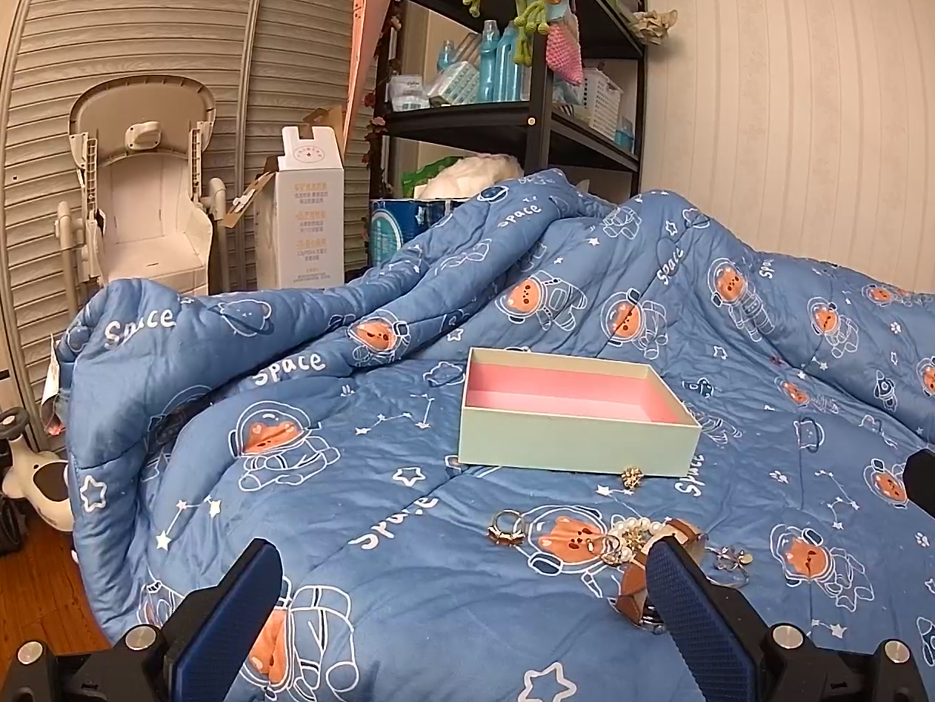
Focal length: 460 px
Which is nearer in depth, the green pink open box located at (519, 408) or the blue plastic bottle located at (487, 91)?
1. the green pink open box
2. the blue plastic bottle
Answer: 1
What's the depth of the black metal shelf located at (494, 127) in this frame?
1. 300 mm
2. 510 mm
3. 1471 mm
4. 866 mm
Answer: 4
